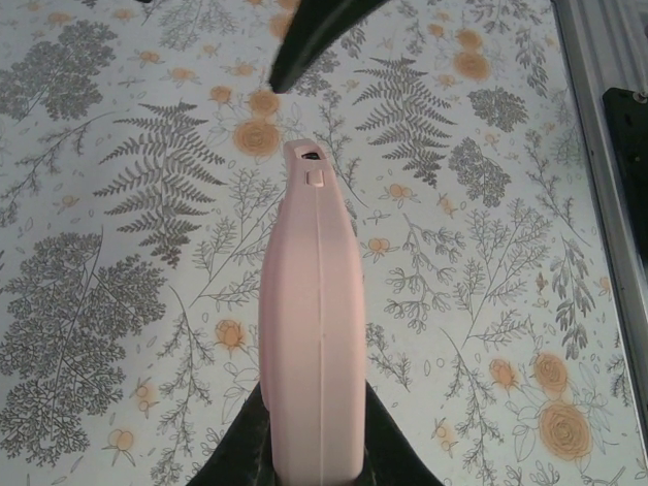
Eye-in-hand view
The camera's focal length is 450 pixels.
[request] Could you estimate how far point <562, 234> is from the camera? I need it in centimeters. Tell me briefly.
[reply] From the viewpoint of this photo, point <562, 234> is 40.4 centimeters away.
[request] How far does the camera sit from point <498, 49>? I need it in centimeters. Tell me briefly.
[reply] The depth of point <498, 49> is 50.0 centimeters.
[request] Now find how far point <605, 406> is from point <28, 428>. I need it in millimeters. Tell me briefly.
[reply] Point <28, 428> and point <605, 406> sit about 399 millimeters from each other.
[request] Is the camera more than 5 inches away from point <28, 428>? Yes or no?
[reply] Yes.
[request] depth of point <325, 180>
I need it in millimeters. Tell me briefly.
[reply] The range from the camera to point <325, 180> is 78 millimeters.
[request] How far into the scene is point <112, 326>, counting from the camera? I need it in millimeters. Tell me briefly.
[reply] Point <112, 326> has a depth from the camera of 299 millimeters.
